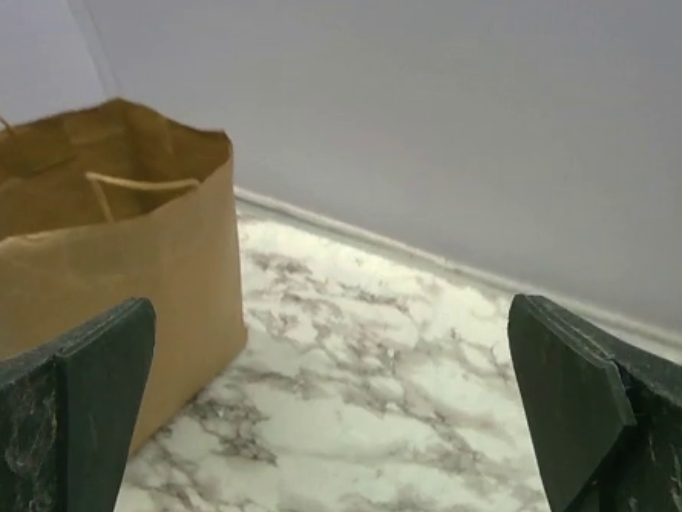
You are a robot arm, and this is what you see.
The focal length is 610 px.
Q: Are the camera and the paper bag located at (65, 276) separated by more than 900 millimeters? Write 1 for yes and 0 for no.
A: 0
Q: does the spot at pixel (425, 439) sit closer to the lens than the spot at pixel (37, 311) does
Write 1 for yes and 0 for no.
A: 0
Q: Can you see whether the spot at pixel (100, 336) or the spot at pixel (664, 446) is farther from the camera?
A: spot at pixel (100, 336)
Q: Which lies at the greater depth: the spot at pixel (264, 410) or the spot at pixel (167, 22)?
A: spot at pixel (167, 22)
